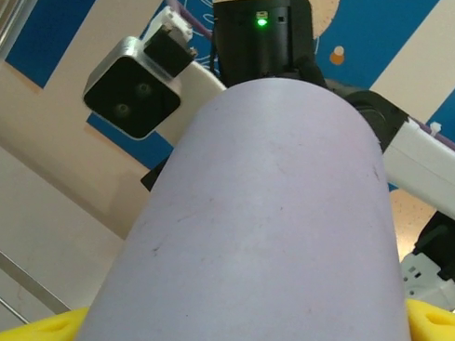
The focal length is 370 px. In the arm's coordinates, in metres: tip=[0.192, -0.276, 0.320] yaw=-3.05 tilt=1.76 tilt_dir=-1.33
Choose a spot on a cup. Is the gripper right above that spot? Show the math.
Cup: at (264, 244)
Spot straight below the gripper: (242, 324)
Gap right in the picture ≈ -0.013 m, after correcting for the viewing angle (in raw pixels, the point is right of the landing spot)
Gap up in the picture ≈ -0.017 m, after correcting for the viewing angle (in raw pixels, the point is above the landing spot)
Picture right, in the arm's axes = (cos(yaw), sin(yaw)) = (cos(-3.05), sin(-3.05)) = (-0.996, -0.091)
Picture up, in the arm's axes = (-sin(yaw), cos(yaw)) = (0.091, -0.996)
Move = gap right × picture right + gap up × picture up = -0.013 × (-0.996, -0.091) + (-0.017) × (0.091, -0.996) = (0.011, 0.018) m
New position = tip + move = (0.192, -0.276) + (0.011, 0.018) = (0.203, -0.258) m
Length of the move = √(0.011² + 0.018²) = 0.021 m
Lined up (within 0.02 m)? 0.021 ≥ 0.02, so no
